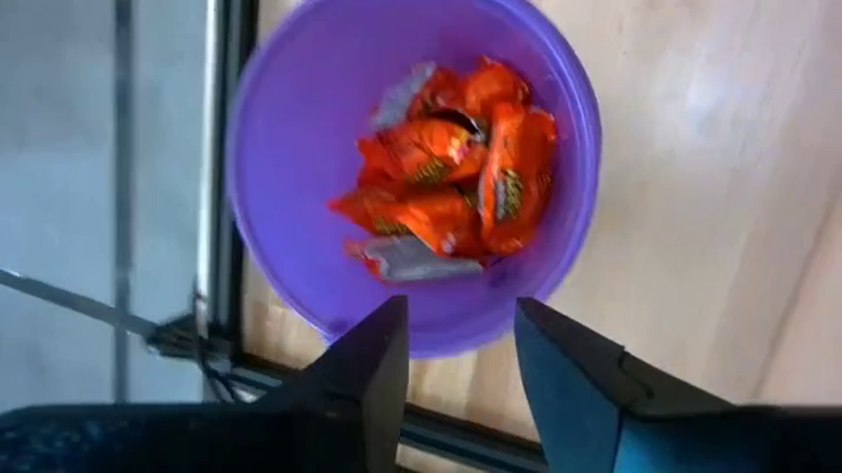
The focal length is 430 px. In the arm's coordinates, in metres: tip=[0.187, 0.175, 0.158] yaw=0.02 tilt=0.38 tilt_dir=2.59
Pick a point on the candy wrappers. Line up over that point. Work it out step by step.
Candy wrappers: pixel (447, 184)
Going straight down, the gripper lands at: (516, 248)
Error right in the picture ≈ -0.034 m
Error up in the picture ≈ 0.031 m
Picture right, in the arm's axes = (cos(yaw), sin(yaw)) = (cos(0.02), sin(0.02)) = (1.000, 0.020)
Picture up, in the arm's axes = (-sin(yaw), cos(yaw)) = (-0.020, 1.000)
Move = error right × picture right + error up × picture up = -0.034 × (1.000, 0.020) + 0.031 × (-0.020, 1.000) = (-0.035, 0.030) m
Target = tip + move = (0.187, 0.175) + (-0.035, 0.030) = (0.152, 0.205) m
Length of the move = √((-0.035)² + 0.030²) = 0.046 m
Lined up before moving (within 0.02 m)? 0.046 ≥ 0.02, so no
